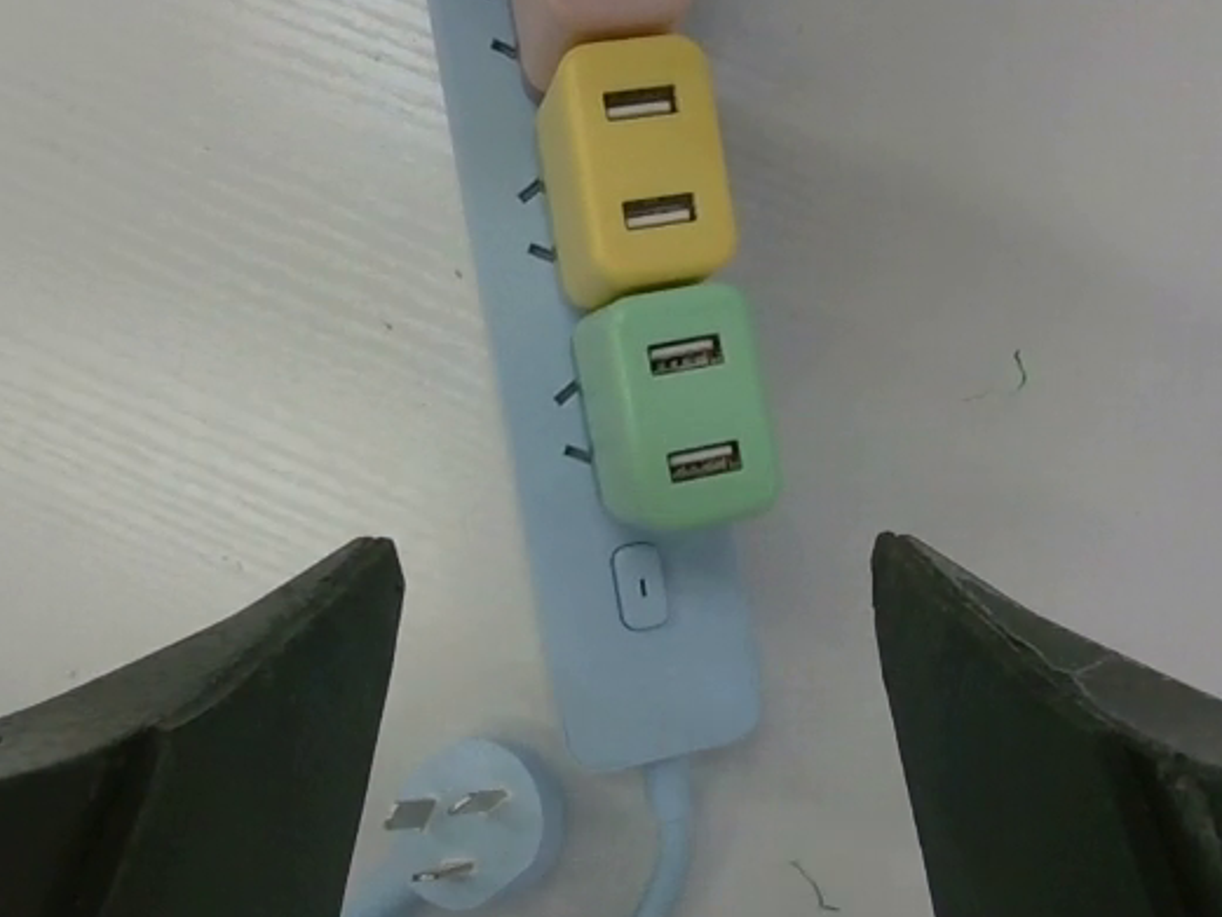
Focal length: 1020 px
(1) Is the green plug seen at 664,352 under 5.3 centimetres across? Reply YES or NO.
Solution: YES
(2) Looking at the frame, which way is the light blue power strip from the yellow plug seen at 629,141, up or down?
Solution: down
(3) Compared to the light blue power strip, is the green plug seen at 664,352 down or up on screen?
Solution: up
